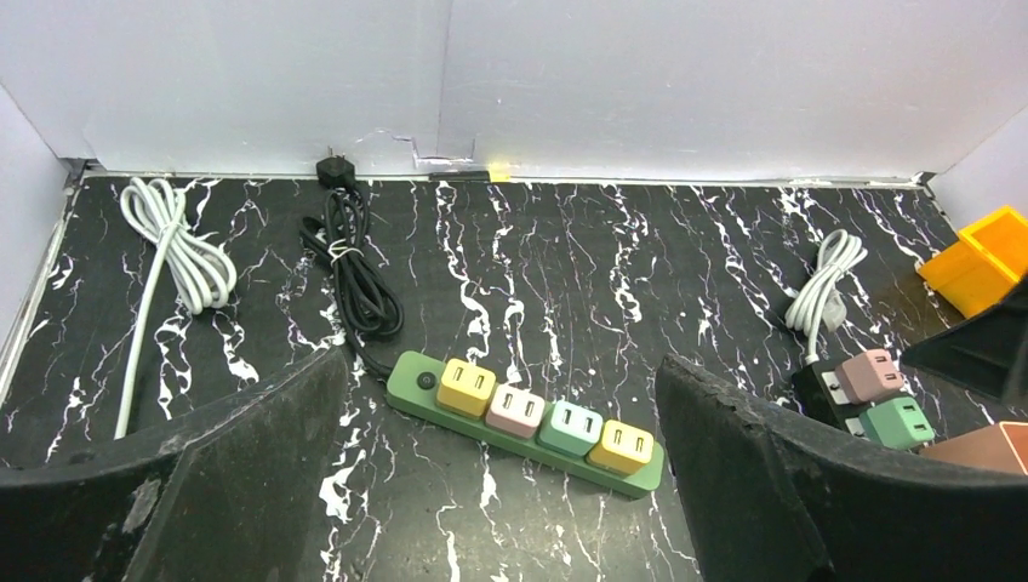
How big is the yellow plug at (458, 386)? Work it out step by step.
True span ≈ 3.9 cm
Opposite edges: (441, 380), (489, 398)
Span in the image = √((489 − 441)² + (398 − 380)²) = 51 px
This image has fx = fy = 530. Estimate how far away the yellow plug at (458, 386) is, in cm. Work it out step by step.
Depth = focal length × true span ÷ span in the image = 530 × 3.9 ÷ 51 = 40.5 cm
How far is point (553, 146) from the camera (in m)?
0.65
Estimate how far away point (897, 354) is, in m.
0.60
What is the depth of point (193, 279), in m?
0.46
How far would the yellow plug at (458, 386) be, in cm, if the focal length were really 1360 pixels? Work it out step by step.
Depth = focal length × true span ÷ span in the image = 1360 × 3.9 ÷ 51 = 104.0 cm
